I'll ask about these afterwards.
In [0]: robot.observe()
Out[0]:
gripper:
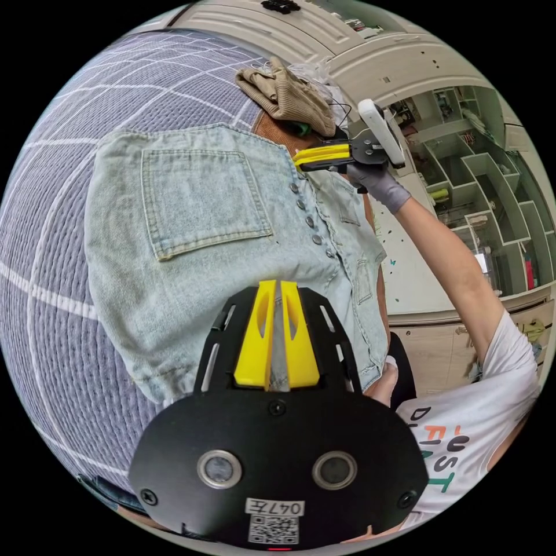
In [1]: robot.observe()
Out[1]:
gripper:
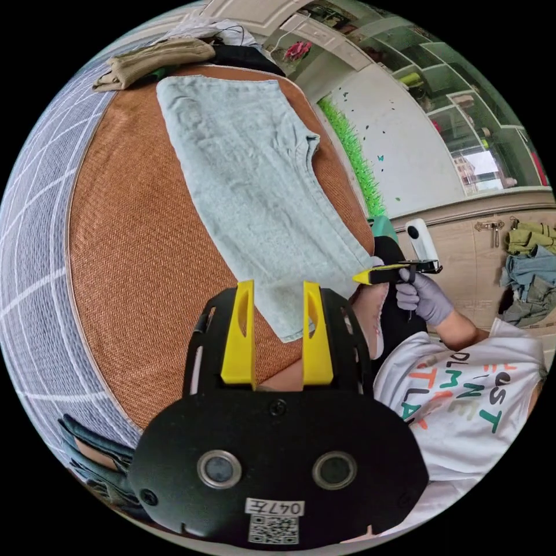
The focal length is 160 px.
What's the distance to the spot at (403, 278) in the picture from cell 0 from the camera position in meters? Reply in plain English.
That's 2.07 metres.
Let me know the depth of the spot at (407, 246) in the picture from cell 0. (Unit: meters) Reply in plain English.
2.01 metres.
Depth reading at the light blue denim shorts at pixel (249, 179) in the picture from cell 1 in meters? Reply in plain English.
It's 0.36 metres away.
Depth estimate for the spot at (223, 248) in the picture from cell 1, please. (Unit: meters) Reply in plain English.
0.30 metres.
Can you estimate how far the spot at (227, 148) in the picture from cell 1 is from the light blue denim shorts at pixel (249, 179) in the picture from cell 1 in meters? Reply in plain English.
I'd say 0.12 metres.
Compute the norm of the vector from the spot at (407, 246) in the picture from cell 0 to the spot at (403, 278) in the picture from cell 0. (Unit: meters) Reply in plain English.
Around 0.49 metres.
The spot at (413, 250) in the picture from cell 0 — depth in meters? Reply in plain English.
Its depth is about 1.94 metres.
